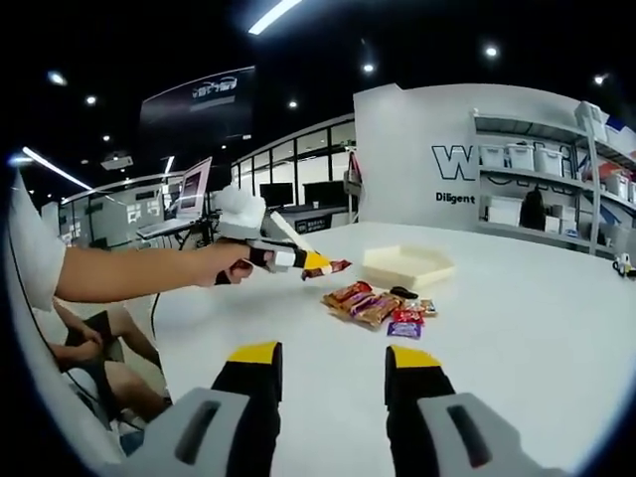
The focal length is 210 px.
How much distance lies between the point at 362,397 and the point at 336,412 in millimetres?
28

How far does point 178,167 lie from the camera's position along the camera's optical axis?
3.98 meters

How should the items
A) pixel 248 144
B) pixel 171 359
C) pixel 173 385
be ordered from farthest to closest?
1. pixel 248 144
2. pixel 171 359
3. pixel 173 385

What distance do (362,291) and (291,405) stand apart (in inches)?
8.66

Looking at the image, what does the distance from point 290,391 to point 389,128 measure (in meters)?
2.98

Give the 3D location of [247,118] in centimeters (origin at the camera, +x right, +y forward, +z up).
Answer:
(-31.4, 64.1, 51.0)

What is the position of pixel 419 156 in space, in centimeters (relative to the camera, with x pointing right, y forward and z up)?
(114.8, 230.0, 121.3)

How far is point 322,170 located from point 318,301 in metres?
3.85

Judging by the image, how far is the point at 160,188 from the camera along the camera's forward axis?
3.90 metres

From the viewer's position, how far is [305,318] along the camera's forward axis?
28.8 cm

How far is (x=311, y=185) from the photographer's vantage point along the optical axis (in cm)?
346.3

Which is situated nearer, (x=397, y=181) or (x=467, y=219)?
(x=467, y=219)

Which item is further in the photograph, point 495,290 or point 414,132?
point 414,132

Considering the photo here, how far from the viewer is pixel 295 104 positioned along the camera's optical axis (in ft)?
9.86

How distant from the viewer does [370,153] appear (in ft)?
8.70

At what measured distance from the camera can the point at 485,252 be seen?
1.792 ft

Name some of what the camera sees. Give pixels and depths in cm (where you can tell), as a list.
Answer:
- white table (537, 328)
- red snack bar (340, 265): 34.5 cm
- cream hexagonal container (407, 265): 45.7 cm

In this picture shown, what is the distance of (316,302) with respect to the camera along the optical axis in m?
0.33
